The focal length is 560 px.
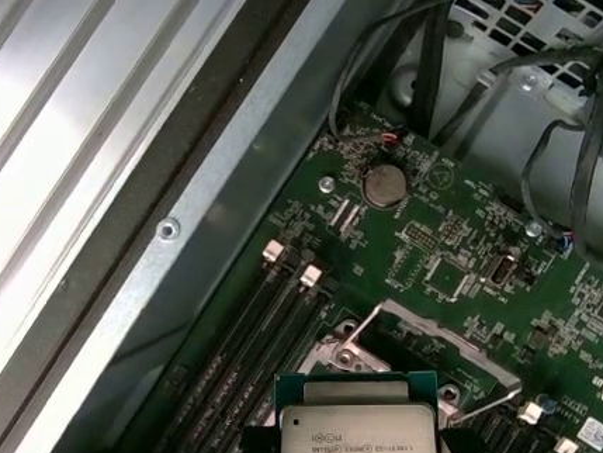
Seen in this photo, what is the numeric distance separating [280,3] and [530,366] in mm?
212

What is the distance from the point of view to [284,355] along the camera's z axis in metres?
0.264

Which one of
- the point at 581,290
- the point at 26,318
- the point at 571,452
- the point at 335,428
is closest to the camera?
the point at 335,428

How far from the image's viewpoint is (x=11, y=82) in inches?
12.04

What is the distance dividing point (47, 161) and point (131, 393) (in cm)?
13.4

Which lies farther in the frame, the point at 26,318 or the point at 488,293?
the point at 26,318

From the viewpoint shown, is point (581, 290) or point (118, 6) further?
point (118, 6)

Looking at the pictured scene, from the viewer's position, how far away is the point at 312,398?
14.6 centimetres

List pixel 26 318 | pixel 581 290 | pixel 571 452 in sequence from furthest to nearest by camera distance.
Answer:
pixel 26 318 > pixel 581 290 > pixel 571 452

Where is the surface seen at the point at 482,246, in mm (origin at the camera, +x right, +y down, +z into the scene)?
(87, 10, 263)

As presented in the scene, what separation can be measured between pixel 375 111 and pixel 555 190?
0.100 m

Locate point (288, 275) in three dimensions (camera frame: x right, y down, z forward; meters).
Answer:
(-0.006, 0.022, 0.260)

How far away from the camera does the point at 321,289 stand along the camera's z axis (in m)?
0.256

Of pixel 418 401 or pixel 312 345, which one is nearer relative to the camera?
pixel 418 401

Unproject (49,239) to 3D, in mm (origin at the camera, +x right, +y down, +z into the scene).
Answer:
(-135, 7, 301)

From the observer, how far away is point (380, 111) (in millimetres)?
285

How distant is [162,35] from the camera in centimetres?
30.2

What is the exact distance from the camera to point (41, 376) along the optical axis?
0.121m

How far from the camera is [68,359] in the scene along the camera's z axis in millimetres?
121

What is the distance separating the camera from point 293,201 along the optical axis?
0.884 feet

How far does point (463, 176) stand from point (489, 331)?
0.075m

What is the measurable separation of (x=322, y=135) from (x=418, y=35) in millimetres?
76

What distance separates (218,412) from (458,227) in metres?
0.144
